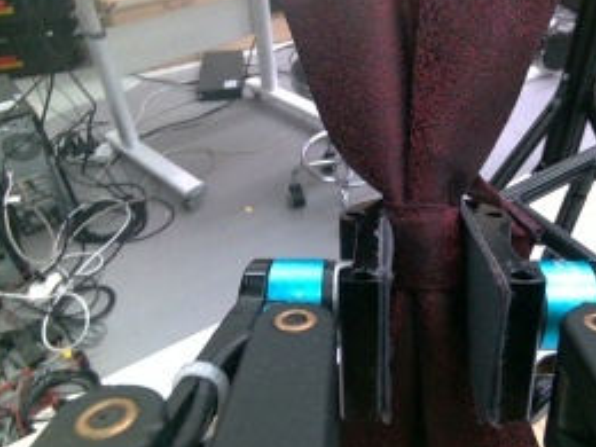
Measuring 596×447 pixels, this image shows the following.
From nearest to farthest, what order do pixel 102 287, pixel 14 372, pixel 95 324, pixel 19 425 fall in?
pixel 19 425 < pixel 14 372 < pixel 95 324 < pixel 102 287

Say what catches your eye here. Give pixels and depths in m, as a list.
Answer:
- plain dark red fabric strip [420, 83]: 0.087 m

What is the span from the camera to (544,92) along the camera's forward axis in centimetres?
204.5

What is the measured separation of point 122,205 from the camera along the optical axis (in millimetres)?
1582

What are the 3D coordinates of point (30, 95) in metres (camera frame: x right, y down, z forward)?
(-1.102, -0.540, 2.268)

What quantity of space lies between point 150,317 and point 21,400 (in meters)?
0.293

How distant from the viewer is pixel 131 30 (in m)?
1.579

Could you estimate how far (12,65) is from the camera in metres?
2.378

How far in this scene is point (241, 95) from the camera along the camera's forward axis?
7.040 feet

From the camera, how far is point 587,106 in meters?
1.306

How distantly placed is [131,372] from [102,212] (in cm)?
128.6

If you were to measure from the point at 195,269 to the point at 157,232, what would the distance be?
206 millimetres

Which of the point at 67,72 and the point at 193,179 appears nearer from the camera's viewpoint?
the point at 193,179

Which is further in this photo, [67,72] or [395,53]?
[67,72]

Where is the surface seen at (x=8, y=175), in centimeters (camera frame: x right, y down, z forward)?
(-72.8, -12.3, 139.0)

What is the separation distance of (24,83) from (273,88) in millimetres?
1138

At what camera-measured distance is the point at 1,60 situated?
2351 mm

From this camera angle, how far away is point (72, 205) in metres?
1.526
